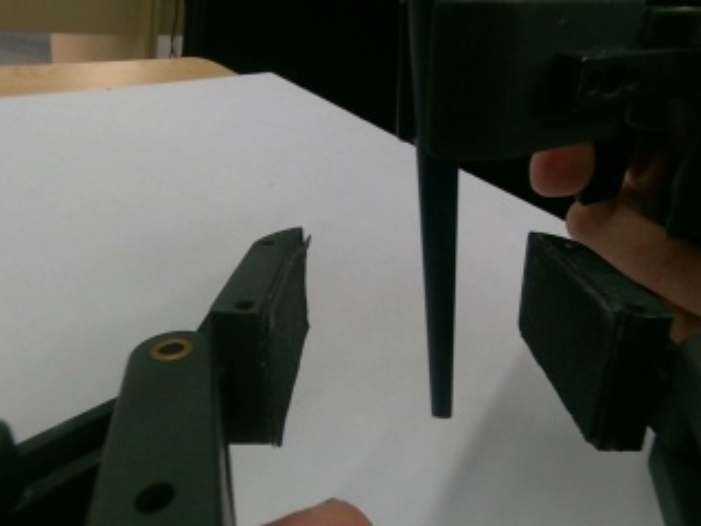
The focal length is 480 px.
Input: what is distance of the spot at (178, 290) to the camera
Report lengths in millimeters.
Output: Roughly 228 millimeters
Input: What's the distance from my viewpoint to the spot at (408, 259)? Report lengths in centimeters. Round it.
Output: Roughly 30 centimeters
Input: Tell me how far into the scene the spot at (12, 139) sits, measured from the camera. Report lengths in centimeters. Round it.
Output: Roughly 29 centimeters
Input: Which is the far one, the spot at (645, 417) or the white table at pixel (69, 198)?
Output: The white table at pixel (69, 198)
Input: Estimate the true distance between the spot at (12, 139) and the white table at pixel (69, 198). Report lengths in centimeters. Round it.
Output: Roughly 7 centimeters
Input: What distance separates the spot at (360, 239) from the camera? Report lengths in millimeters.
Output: Roughly 307 millimeters
